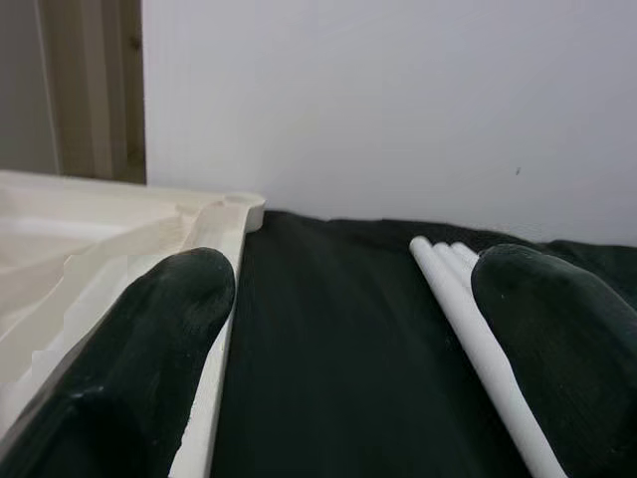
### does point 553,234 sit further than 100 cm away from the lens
No

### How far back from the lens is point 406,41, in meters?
0.538 m

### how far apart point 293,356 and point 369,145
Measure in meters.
0.374 m

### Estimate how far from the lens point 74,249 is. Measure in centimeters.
37.3 cm

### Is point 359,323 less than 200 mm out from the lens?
No

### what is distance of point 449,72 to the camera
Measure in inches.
22.0 in

